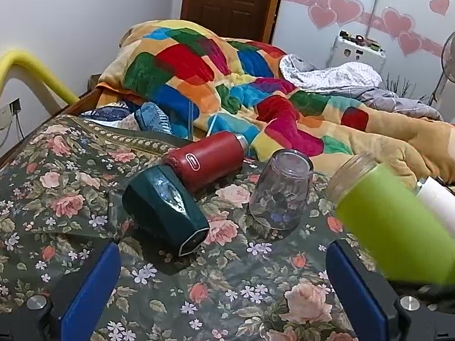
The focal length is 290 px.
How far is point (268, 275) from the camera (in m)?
0.302
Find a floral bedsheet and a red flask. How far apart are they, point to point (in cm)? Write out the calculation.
Floral bedsheet: at (234, 339), depth ≈ 24.1 cm
Red flask: at (200, 163), depth ≈ 36.5 cm
Gap in the image plane ≈ 17.4 cm
Depth gap = 36.5 − 24.1 = 12.4 cm
Distance = √(gap in the image plane² + depth gap²) = √(17.4² + 12.4²) = 21.4 cm
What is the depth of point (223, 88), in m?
0.830
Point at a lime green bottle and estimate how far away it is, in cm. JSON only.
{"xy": [409, 244], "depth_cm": 16.6}
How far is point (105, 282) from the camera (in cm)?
9.6
